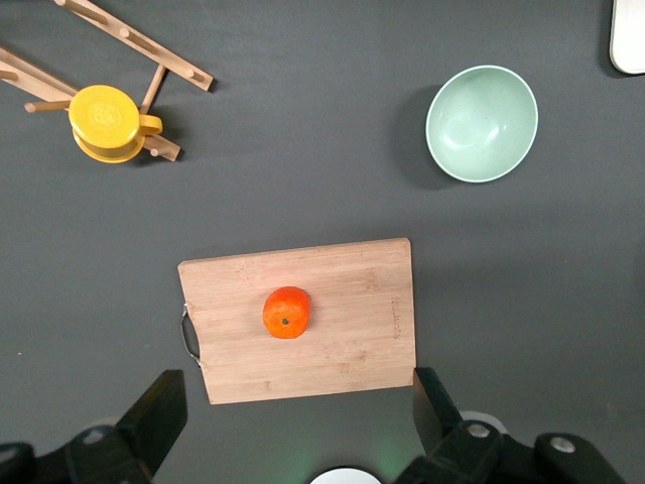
What's the minimum gripper opening that fits around the orange? In centimetres, please.
6.6 centimeters.
What's the as-the-crow-flies distance from the orange at (287, 312) to the board at (343, 314)? In centimetres, please.
9.7 centimeters.
Quick one: depth of the orange? In centimetres, please.
51.7 centimeters.
